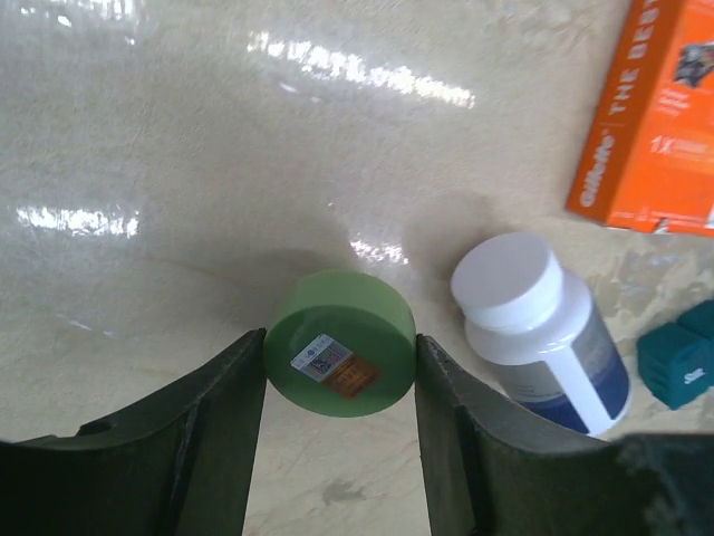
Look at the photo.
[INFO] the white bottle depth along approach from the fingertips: 0.7 cm
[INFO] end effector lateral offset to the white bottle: right: 7.0 cm
